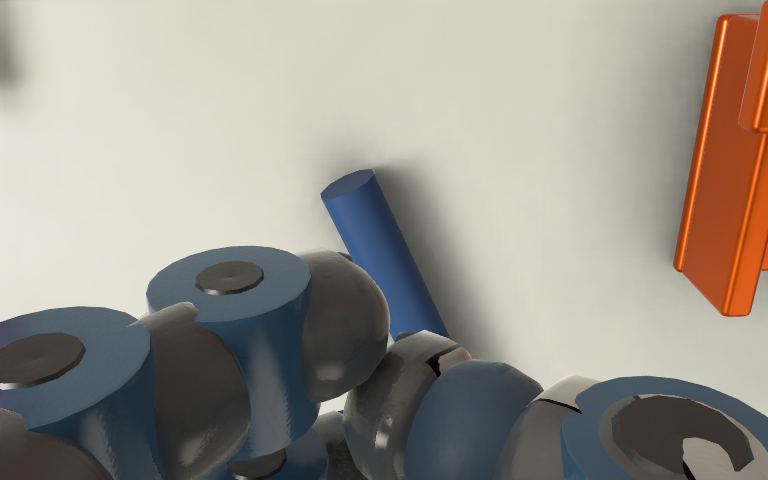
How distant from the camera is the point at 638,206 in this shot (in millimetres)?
190

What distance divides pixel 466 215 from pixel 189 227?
0.08 metres

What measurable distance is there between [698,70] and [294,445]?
142 mm

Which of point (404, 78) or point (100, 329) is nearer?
point (100, 329)

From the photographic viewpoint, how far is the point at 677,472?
0.07 meters

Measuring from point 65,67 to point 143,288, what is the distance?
65 mm

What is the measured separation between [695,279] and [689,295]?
0.065 ft

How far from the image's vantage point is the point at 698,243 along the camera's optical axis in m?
0.18

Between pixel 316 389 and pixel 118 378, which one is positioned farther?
pixel 316 389

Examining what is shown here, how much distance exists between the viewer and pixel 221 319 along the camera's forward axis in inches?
3.07

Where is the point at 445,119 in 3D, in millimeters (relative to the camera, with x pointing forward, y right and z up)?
(178, 16, 32)

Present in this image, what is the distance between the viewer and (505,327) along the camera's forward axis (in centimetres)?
20.5

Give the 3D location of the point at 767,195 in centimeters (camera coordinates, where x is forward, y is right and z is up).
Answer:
(15.7, 9.0, 1.0)

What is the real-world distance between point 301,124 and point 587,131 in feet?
0.25

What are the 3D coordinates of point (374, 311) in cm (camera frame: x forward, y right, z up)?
(9.1, -0.1, -1.0)

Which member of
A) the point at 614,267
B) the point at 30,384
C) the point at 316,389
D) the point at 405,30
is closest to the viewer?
the point at 30,384

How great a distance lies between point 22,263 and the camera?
0.19 metres

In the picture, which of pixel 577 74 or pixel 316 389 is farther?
pixel 577 74

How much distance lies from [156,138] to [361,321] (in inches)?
4.48

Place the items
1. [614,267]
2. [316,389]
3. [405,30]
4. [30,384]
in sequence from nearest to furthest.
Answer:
1. [30,384]
2. [316,389]
3. [405,30]
4. [614,267]

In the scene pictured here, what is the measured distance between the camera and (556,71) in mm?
174

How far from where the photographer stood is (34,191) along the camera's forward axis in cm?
18.4

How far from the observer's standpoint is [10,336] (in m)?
0.07
